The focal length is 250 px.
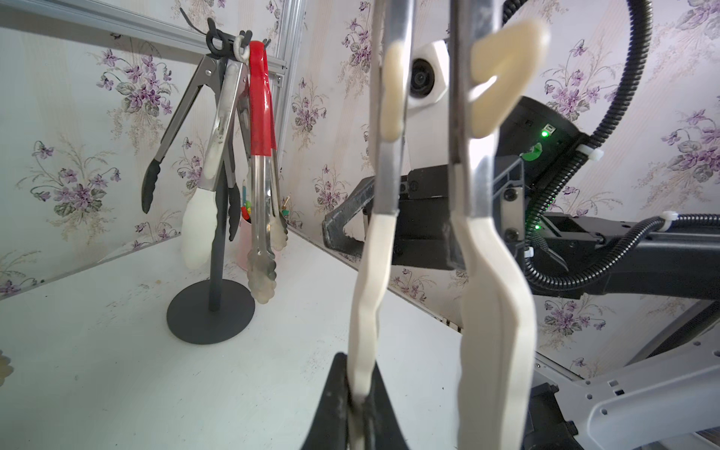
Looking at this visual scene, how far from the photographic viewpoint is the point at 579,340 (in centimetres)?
59.0

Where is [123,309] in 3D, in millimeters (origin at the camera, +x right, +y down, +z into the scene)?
(-382, 134, 413)

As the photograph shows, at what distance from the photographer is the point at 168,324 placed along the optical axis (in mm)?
411

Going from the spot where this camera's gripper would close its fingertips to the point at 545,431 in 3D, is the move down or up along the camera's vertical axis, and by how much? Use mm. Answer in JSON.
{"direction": "down", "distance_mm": 195}

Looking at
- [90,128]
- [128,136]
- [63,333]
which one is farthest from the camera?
[128,136]

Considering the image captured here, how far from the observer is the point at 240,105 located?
29.9 centimetres

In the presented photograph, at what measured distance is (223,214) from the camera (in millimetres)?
370

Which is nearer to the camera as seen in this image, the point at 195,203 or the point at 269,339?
the point at 195,203

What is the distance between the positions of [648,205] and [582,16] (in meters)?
0.351

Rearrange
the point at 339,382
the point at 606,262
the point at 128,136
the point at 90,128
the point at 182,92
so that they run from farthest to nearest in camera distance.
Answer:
the point at 182,92
the point at 128,136
the point at 90,128
the point at 606,262
the point at 339,382

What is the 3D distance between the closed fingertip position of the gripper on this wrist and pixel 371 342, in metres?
0.027

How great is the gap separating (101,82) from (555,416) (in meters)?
0.801

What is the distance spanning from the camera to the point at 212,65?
27.0 centimetres

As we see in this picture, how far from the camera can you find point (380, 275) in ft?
0.245

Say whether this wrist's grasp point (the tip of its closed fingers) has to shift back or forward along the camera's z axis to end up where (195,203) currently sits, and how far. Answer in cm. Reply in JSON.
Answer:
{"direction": "forward", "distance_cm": 18.7}

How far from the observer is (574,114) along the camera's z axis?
489 mm

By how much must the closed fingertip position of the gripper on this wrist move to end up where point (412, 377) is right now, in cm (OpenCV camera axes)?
(10.5, 22.2, 37.4)

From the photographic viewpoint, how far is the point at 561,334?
0.602 metres

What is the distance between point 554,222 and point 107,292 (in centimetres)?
65.3

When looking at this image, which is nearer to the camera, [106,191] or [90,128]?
[90,128]

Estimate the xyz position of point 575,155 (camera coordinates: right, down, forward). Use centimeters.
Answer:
(16.5, -4.6, 18.9)

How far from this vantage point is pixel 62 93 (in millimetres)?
375

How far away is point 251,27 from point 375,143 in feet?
2.275

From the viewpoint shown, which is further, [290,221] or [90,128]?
[290,221]

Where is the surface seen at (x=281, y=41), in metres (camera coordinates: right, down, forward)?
(-0.193, -0.437, 0.651)

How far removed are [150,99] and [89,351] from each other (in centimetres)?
40.7

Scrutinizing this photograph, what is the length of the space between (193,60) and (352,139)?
380mm
